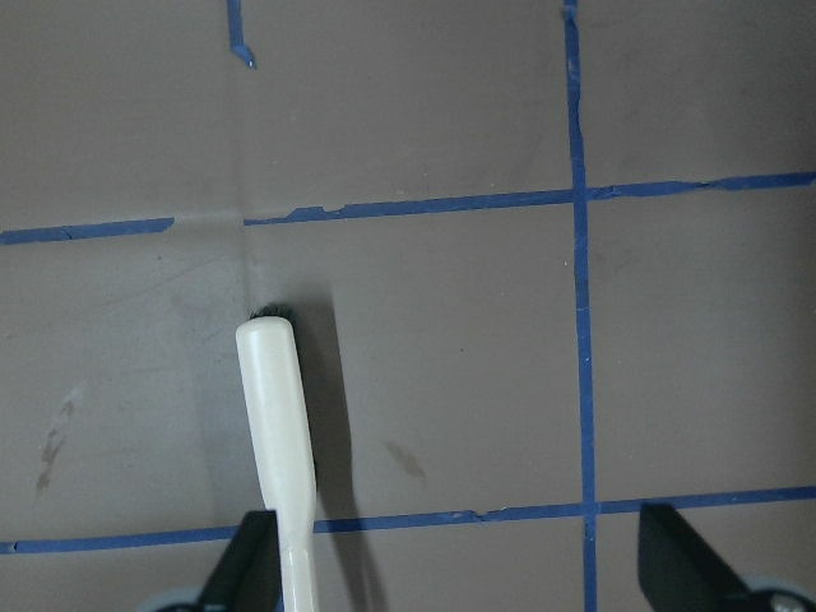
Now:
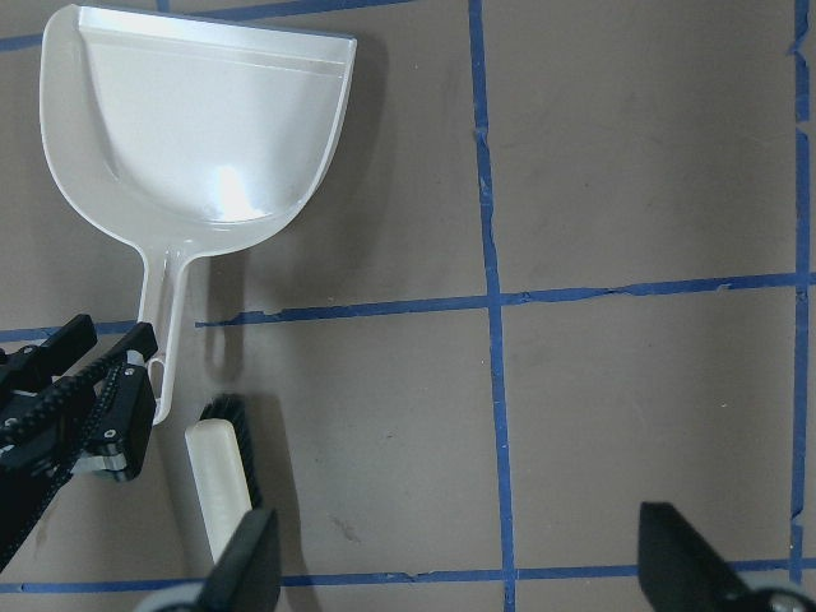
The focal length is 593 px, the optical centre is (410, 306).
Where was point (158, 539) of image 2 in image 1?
[184, 479]
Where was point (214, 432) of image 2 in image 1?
[271, 332]
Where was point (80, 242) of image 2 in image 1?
[110, 127]
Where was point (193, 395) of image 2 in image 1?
[237, 305]
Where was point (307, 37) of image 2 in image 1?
out of view
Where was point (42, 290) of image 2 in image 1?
[60, 181]
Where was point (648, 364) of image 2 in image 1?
[742, 266]
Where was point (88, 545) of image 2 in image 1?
[97, 487]
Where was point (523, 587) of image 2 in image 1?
[605, 522]
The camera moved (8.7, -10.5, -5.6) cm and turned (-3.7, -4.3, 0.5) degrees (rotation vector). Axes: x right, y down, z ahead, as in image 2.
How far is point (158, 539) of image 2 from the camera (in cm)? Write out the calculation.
Same point in image 1: (184, 479)
Lens distortion: small
Corrected for the turn = (184, 479) rotated by (3.7, 4.3, -0.5) degrees = (238, 436)
Parallax in y = 436 − 539 = -103 px
Pixels from centre = 436 − 306 = 130 px
Depth = (focal length × move down − pixels from centre × move ahead) / parallax = (593 × (-10.5) − 130 × (-5.6)) / (-103) = (-6226.5 − (-728)) / (-103) = -5498.5 / (-103) = 53.4 cm
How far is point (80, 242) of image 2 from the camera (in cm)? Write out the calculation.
Same point in image 1: (110, 127)
Lens distortion: small
Corrected for the turn = (110, 127) rotated by (3.7, 4.3, -0.5) degrees = (157, 94)
Parallax in y = 94 − 242 = -148 px
Pixels from centre = 94 − 306 = -212 px
Depth = (focal length × move down − pixels from centre × move ahead) / parallax = (593 × (-10.5) − (-212) × (-5.6)) / (-148) = (-6226.5 − 1187.2) / (-148) = -7413.7 / (-148) = 50.1 cm
